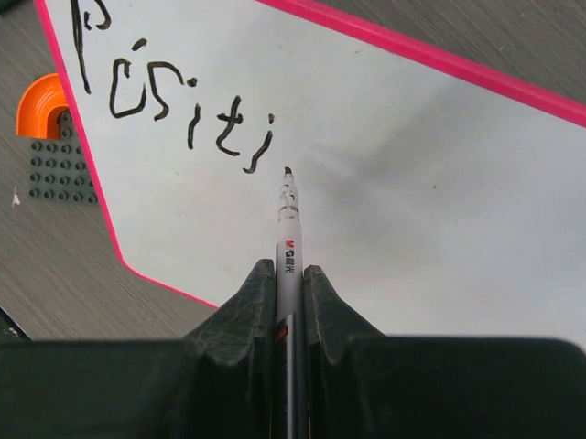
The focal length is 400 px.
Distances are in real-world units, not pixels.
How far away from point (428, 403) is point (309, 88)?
16.3cm

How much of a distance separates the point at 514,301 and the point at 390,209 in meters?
0.09

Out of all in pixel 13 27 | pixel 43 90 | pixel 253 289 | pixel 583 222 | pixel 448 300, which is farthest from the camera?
pixel 13 27

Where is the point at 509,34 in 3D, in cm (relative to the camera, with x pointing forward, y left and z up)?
(36.4, -20.2, 17.3)

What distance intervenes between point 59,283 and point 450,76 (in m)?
0.43

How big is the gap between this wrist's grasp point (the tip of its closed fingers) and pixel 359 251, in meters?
0.11

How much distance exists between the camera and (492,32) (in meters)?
0.36

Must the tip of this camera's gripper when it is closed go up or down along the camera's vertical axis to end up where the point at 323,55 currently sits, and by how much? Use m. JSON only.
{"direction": "up", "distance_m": 0.087}

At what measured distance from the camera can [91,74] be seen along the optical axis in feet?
0.70

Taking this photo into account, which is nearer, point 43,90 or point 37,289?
point 43,90

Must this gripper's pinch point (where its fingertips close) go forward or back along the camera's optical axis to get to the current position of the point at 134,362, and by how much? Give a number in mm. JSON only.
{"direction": "back", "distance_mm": 116}

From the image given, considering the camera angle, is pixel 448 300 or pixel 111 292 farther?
pixel 111 292

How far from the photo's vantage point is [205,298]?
0.37 metres

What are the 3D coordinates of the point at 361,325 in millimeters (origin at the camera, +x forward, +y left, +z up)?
(88, -15, -24)

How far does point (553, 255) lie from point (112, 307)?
40.0 centimetres

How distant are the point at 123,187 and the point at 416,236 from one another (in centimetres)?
20.4

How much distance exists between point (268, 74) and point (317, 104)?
0.084 ft

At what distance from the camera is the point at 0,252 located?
0.43 m

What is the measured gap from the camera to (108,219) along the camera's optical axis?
0.33 meters

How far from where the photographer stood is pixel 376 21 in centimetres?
37.5

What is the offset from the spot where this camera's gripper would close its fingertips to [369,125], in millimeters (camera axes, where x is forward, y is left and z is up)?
(33, -36, 63)

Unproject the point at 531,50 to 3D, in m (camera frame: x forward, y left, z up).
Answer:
(0.363, -0.222, 0.157)

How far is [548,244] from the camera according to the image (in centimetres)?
19.4

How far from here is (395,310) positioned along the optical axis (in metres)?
0.28

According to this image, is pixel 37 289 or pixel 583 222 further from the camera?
pixel 37 289

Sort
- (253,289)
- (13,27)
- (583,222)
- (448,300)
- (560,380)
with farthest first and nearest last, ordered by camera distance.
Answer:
(13,27), (448,300), (583,222), (253,289), (560,380)

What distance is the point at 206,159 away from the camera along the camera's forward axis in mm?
237
